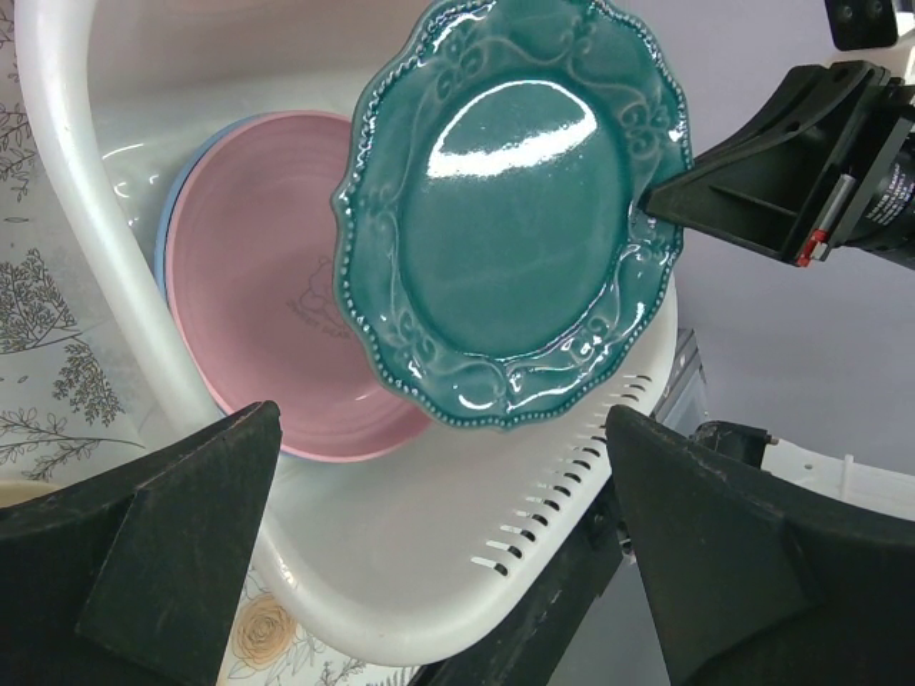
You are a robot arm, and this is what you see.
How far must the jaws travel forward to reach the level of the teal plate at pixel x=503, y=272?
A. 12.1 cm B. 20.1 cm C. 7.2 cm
A.
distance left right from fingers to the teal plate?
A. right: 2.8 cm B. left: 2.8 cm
A.
